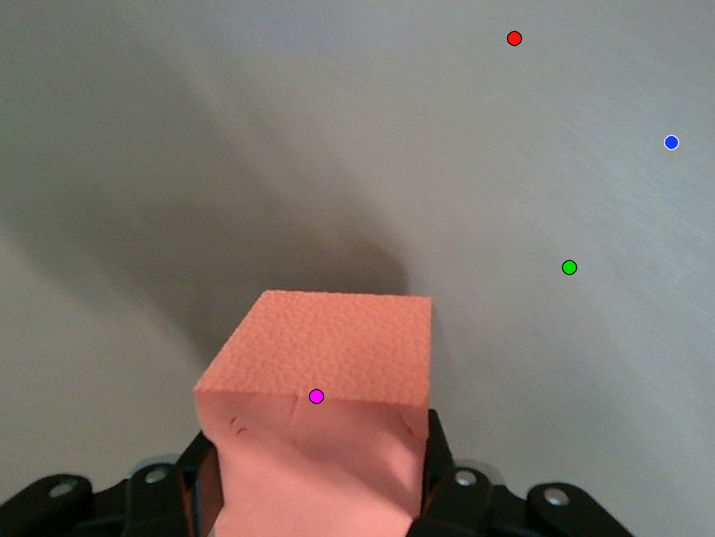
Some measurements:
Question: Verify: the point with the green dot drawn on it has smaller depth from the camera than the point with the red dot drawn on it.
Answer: Nope.

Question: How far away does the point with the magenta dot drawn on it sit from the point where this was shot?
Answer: 112 mm.

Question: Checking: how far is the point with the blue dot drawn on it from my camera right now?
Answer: 152 mm.

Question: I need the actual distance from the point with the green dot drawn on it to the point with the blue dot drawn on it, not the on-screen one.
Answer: 50 mm.

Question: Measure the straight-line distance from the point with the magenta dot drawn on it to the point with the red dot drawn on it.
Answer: 120 mm.

